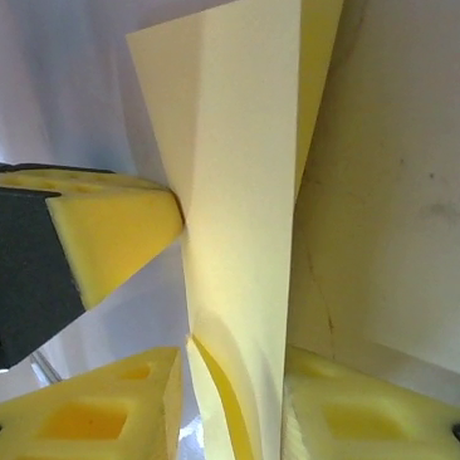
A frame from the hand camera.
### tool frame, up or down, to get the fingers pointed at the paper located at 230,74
up

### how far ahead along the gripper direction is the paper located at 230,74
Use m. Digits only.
0.041

